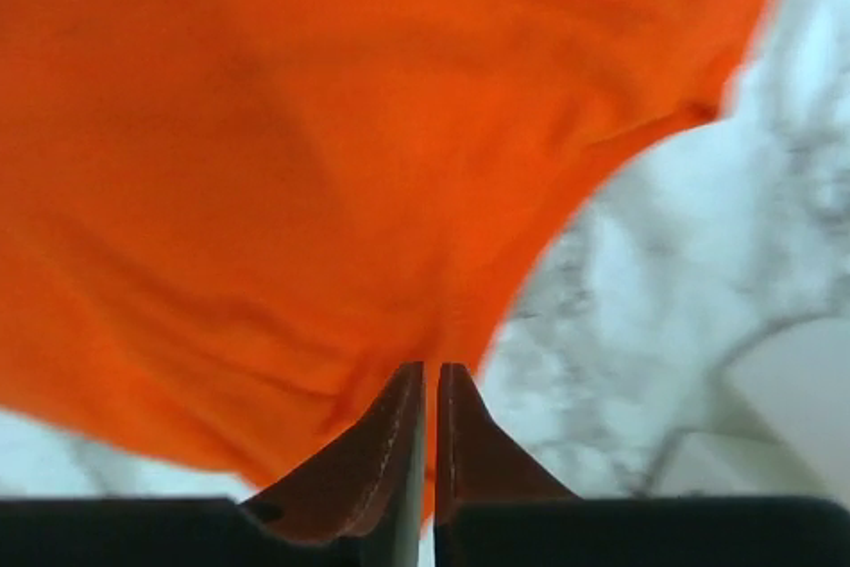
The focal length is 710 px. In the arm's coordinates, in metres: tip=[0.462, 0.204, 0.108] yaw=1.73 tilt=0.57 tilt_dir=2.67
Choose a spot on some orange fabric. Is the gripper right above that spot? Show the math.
Orange fabric: at (247, 126)
Where the gripper would land: (345, 246)
Gap right in the image ≈ -0.025 m
Gap up in the image ≈ 0.039 m
Image right, in the arm's axes = (cos(yaw), sin(yaw)) = (cos(1.73), sin(1.73)) = (-0.159, 0.987)
Image up, in the arm's axes = (-sin(yaw), cos(yaw)) = (-0.987, -0.159)
Move = gap right · image right + gap up · image up = -0.025 · (-0.159, 0.987) + 0.039 · (-0.987, -0.159) = (-0.035, -0.031) m
Target = tip + move = (0.462, 0.204) + (-0.035, -0.031) = (0.427, 0.173) m
Distance to move = √((-0.035)² + (-0.031)²) = 0.047 m
Lined up (within 0.02 m)? 0.047 ≥ 0.02, so no
